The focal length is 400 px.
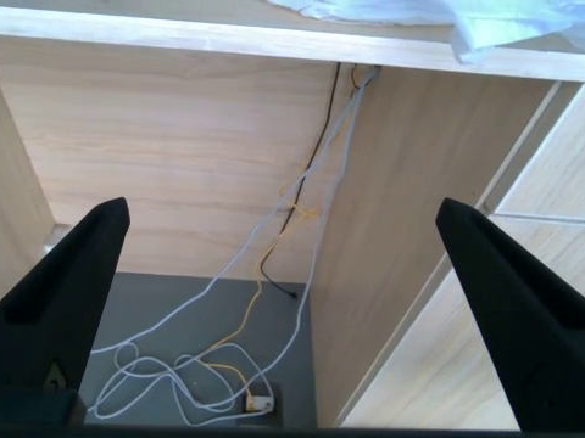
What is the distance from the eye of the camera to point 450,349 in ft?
1.871

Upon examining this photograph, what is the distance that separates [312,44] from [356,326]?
1.934 ft

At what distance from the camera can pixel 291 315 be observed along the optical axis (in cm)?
117.3

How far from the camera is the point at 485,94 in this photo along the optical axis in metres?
0.416

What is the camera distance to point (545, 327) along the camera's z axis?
8.8cm

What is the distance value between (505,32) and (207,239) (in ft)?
3.207

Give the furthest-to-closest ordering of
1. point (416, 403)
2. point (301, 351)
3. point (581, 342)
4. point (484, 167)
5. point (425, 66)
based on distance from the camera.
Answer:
point (301, 351), point (416, 403), point (484, 167), point (425, 66), point (581, 342)

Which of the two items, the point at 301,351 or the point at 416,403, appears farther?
the point at 301,351

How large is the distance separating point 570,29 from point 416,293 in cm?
37.2

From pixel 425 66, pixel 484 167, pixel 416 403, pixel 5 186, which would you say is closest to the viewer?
pixel 425 66

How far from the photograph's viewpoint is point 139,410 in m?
0.972

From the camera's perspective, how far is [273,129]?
0.876m

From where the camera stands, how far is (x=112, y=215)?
0.381 ft

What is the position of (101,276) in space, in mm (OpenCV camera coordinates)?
(-52, 16, 109)

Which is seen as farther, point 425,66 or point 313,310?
point 313,310

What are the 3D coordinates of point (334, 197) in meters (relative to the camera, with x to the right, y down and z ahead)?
(0.098, -0.048, 0.981)

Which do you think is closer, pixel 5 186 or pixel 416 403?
pixel 416 403

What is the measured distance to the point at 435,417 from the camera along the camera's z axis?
30.18 inches

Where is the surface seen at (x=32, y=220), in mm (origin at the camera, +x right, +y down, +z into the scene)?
(-617, 5, 931)

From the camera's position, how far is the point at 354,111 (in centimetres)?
82.0

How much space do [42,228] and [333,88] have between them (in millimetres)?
771

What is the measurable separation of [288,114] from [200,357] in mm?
660

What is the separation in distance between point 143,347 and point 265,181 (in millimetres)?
553
